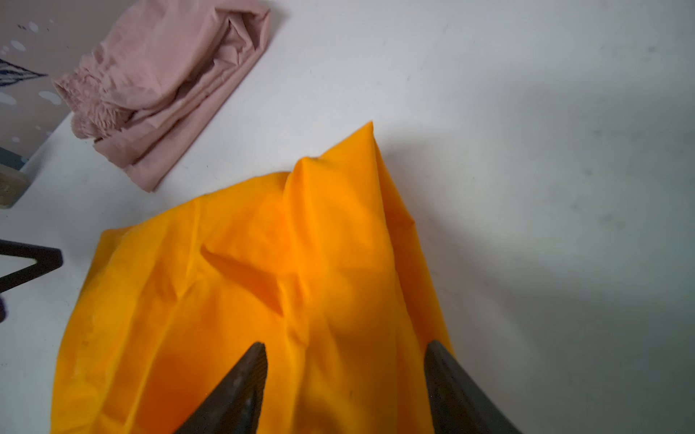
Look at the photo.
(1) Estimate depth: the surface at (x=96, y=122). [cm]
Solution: 30.9 cm.
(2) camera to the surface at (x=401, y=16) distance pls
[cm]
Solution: 25.6 cm.
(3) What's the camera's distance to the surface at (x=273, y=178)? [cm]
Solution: 17.1 cm.
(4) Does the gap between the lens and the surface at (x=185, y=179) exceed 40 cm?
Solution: No.
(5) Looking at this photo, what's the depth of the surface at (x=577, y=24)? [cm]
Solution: 19.0 cm.
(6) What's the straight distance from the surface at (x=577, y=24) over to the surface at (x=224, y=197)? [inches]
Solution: 11.6 in.
